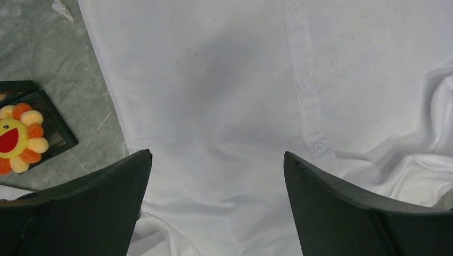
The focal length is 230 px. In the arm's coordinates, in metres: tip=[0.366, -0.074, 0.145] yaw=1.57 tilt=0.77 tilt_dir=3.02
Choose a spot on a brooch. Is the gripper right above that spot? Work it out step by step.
Brooch: at (18, 137)
Going straight down, the gripper lands at: (208, 131)
Offset right in the image ≈ -0.187 m
Offset up in the image ≈ -0.001 m
Image right, in the arm's axes = (cos(yaw), sin(yaw)) = (cos(1.57), sin(1.57)) = (0.001, 1.000)
Image up, in the arm's axes = (-sin(yaw), cos(yaw)) = (-1.000, 0.001)
Move = offset right × image right + offset up × image up = -0.187 × (0.001, 1.000) + (-0.001) × (-1.000, 0.001) = (0.001, -0.187) m
Goal = tip + move = (0.366, -0.074) + (0.001, -0.187) = (0.367, -0.261) m
Length of the move = √(0.001² + (-0.187)²) = 0.187 m
Lined up (within 0.02 m)? 0.187 ≥ 0.02, so no
